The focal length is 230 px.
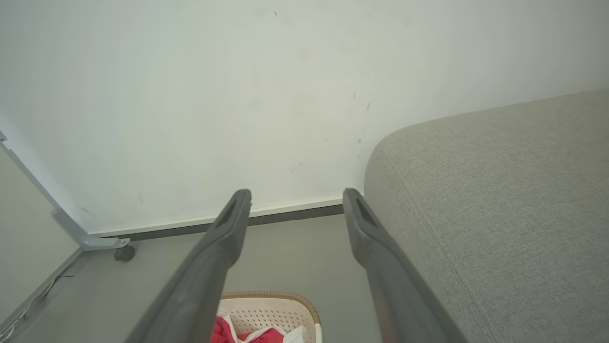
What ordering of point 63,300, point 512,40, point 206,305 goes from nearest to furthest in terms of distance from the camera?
point 206,305
point 512,40
point 63,300

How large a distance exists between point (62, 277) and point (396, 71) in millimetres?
1315

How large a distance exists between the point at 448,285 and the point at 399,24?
1.749 feet

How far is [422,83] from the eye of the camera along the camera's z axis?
1.829 ft

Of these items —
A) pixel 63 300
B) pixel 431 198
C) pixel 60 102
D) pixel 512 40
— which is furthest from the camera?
pixel 63 300

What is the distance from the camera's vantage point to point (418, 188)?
333mm

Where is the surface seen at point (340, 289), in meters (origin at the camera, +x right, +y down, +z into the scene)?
(0.089, 0.251, 0.590)

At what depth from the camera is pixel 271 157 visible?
2.266ft

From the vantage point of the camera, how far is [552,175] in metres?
0.252

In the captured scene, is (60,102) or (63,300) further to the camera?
(63,300)

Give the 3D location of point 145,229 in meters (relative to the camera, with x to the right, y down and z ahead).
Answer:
(-0.607, 0.144, 0.868)

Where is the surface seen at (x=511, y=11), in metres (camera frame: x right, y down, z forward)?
(0.440, -0.386, 0.461)

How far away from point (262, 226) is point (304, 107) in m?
0.441

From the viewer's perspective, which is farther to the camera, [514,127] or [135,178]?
[135,178]

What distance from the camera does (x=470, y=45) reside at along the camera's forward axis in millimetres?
506

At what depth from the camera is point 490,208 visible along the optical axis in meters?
0.252

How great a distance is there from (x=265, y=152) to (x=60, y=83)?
59.3 cm

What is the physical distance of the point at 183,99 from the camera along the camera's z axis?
610mm

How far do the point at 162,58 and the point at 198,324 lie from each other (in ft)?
2.275

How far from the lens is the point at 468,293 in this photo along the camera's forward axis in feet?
0.705

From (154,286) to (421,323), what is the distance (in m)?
0.866

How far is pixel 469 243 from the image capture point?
23.9 centimetres
